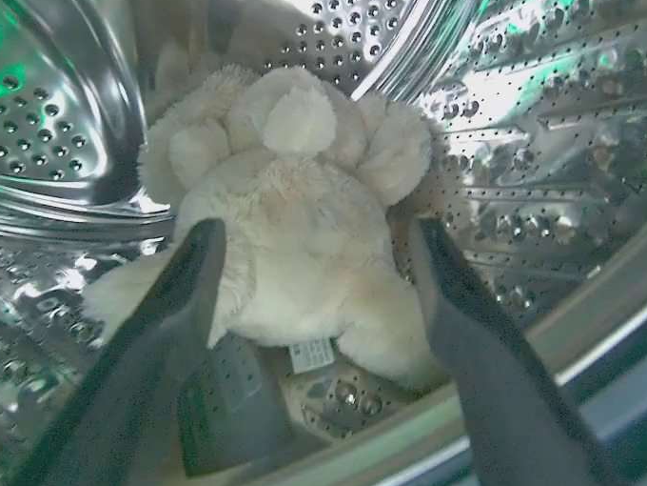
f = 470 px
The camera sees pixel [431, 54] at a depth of 335 mm.
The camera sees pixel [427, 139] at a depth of 322 mm.
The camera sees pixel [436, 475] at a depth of 153 mm.
